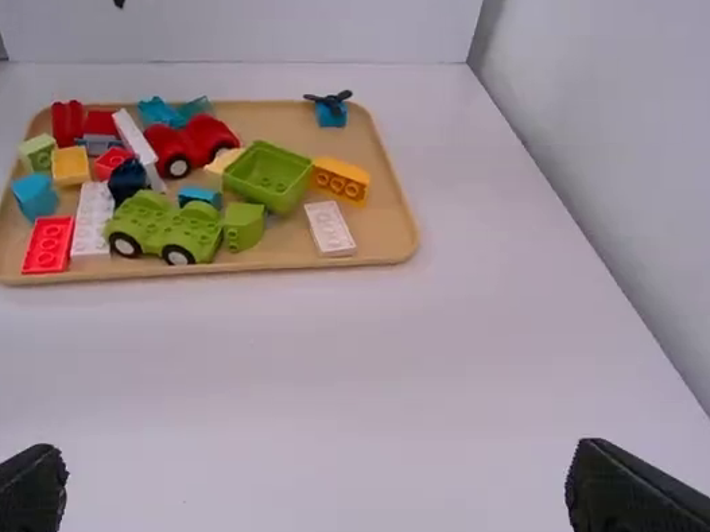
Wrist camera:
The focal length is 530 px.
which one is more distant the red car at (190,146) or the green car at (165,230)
the red car
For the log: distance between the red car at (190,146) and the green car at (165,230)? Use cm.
12.2 cm
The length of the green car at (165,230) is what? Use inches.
3.8 in
